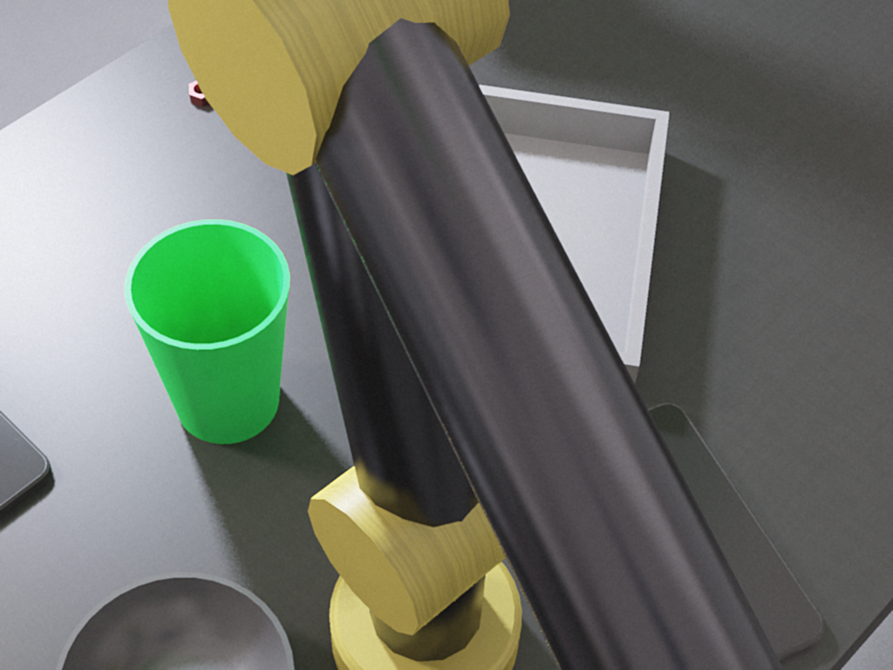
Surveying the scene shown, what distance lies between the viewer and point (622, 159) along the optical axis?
38.30 inches

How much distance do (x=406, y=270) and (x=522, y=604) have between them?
1.297ft

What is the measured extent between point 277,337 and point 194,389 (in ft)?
0.174

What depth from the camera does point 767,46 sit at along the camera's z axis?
104.3cm

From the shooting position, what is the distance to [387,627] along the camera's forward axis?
71.6 cm

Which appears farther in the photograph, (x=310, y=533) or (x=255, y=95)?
(x=310, y=533)

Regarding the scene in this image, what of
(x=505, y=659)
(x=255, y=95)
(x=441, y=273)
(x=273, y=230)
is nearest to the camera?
(x=441, y=273)

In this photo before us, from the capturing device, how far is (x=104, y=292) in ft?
2.958

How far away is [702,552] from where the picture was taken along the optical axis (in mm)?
411

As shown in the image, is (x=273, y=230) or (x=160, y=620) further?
(x=273, y=230)

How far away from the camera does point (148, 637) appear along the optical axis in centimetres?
76.3

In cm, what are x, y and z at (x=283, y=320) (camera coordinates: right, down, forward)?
(-8.6, -0.8, 77.9)

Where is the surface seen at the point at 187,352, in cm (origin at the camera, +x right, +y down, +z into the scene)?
(-13.1, 0.9, 74.8)

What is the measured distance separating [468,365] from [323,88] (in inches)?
3.64

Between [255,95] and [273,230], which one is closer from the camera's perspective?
[255,95]

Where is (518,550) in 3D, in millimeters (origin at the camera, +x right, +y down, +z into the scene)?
(20, 61, 419)

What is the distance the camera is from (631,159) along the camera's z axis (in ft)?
3.193

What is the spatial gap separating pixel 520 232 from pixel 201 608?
0.404m

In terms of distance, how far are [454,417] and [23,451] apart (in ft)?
1.526

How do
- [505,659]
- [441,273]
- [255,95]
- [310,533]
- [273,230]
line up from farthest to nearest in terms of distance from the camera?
[273,230] → [310,533] → [505,659] → [255,95] → [441,273]

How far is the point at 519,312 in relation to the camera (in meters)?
0.420

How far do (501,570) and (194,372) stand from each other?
0.189 metres

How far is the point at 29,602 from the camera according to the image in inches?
30.76
